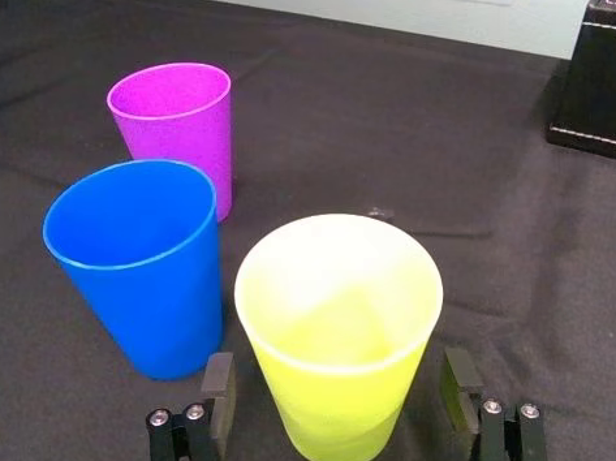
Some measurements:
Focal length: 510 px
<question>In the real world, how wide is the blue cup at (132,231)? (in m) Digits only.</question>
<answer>0.057</answer>
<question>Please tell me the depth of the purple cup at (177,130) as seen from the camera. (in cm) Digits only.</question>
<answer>24.7</answer>
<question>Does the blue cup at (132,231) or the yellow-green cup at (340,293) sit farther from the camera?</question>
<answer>blue cup</answer>
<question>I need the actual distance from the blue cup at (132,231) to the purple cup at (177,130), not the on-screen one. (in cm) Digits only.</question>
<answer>5.3</answer>
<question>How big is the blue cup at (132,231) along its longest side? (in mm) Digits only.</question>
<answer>89</answer>
